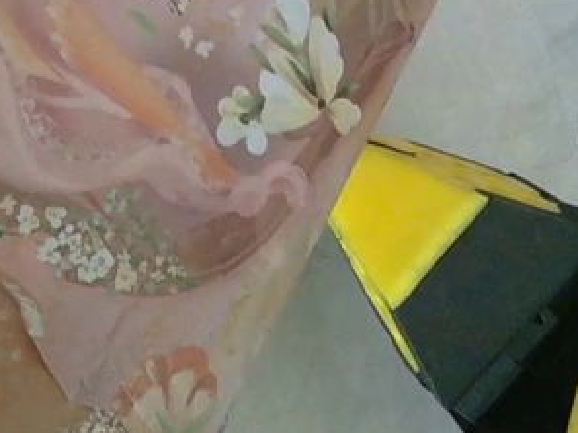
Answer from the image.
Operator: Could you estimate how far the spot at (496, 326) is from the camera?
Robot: 192 millimetres.
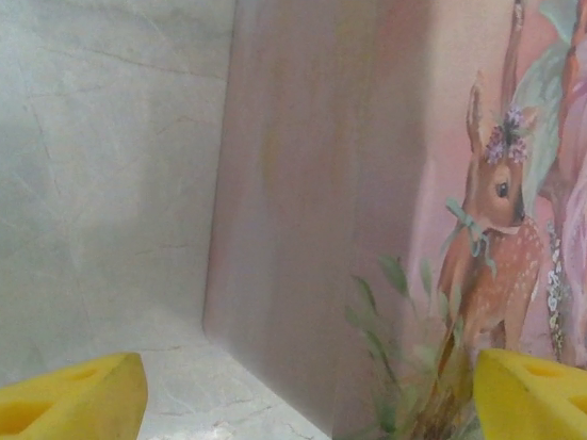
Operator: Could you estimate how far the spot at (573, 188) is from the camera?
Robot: 113 millimetres.
